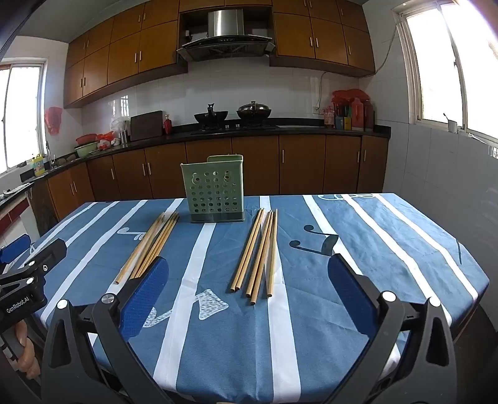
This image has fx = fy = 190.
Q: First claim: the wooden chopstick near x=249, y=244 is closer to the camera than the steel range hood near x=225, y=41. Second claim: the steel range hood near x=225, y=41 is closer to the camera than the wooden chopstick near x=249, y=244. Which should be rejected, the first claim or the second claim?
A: the second claim
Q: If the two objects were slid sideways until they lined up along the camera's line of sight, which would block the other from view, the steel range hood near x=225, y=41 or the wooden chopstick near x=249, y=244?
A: the wooden chopstick
